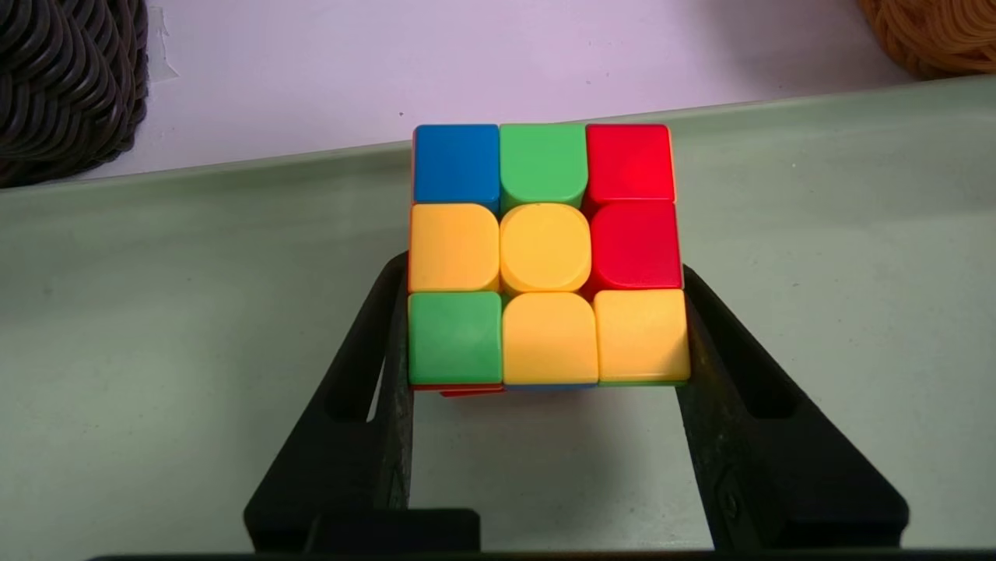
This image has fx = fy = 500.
the multicoloured puzzle cube at (545, 250), width
In meters, please. Round it. 0.06 m
Determine the distance from the green tray at (157, 327) to the multicoloured puzzle cube at (545, 250). In meters, please. Round it. 0.13 m
How far away from the viewer does the multicoloured puzzle cube at (545, 250) sit? In meters, please. Round it. 0.10 m
